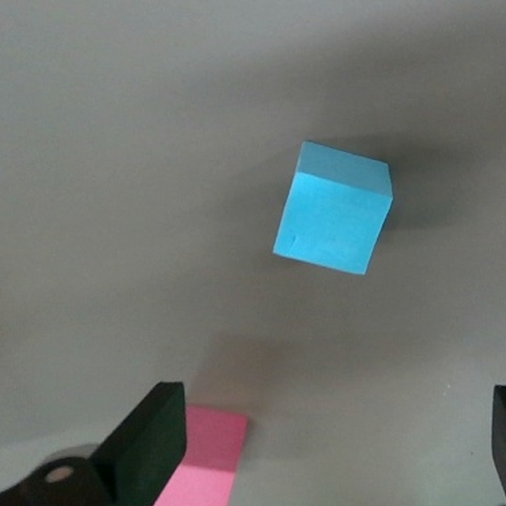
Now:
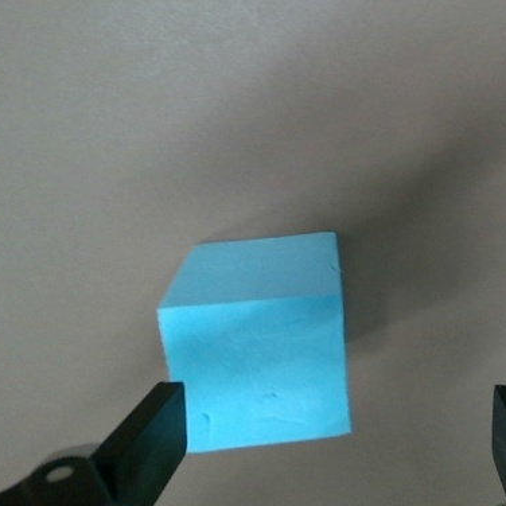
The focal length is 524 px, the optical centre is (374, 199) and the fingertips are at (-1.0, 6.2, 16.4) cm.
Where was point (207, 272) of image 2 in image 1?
[319, 160]
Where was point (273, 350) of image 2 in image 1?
[345, 216]
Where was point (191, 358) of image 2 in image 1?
[300, 203]
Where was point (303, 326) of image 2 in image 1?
[365, 209]
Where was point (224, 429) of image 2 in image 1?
[299, 248]
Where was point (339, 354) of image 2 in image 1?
[377, 231]
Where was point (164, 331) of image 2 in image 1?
[293, 184]
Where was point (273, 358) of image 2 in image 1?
[343, 220]
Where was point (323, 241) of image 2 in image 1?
[382, 167]
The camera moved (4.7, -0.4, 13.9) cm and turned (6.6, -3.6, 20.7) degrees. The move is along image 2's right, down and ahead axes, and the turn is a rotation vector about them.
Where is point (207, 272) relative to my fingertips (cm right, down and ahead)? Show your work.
Match in image 1: (319, 160)
Lens distortion: small
With the camera's turn undone = (319, 160) rotated by (-6.6, 3.6, -20.7) degrees = (352, 235)
Parallax in x = 352 - 207 = 145 px
Pixels from centre = 352 - 374 = -22 px
Depth = (focal length * move right - pixels from centre * move ahead) / parallax = (524 * 4.7 - (-22) * 13.9) / 145 = (2462.8 - (-305.8)) / 145 = 2768.6 / 145 = 19.1 cm
Right of the camera = (x - centre x) * depth / focal length = (207 - 374) * 19.1 / 524 = -6.1 cm
Down from the camera = (y - centre y) * depth / focal length = (272 - 199) * 19.1 / 524 = 2.7 cm
From the fingertips = (right, down, depth) - fingertips = (-6.1, 2.7, 19.1) - (-1.0, 6.2, 16.4) = (-5.1, -3.5, 2.7) cm
Would closing now pinch that exact spot? no
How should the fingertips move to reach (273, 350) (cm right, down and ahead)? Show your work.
Match in image 1: (345, 216)
Lens distortion: small
With the camera's turn undone = (345, 216) rotated by (-6.6, 3.6, -20.7) degrees = (396, 279)
Parallax in x = 396 - 273 = 123 px
Pixels from centre = 396 - 374 = 22 px
Depth = (focal length * move right - pixels from centre * move ahead) / parallax = (524 * 4.7 - 22 * 13.9) / 123 = (2462.8 - 305.8) / 123 = 2157 / 123 = 17.5 cm
Right of the camera = (x - centre x) * depth / focal length = (273 - 374) * 17.5 / 524 = -3.4 cm
Down from the camera = (y - centre y) * depth / focal length = (350 - 199) * 17.5 / 524 = 5.0 cm
From the fingertips = (right, down, depth) - fingertips = (-3.4, 5.0, 17.5) - (-1.0, 6.2, 16.4) = (-2.4, -1.2, 1.1) cm
Would closing now pinch that exact spot? maybe
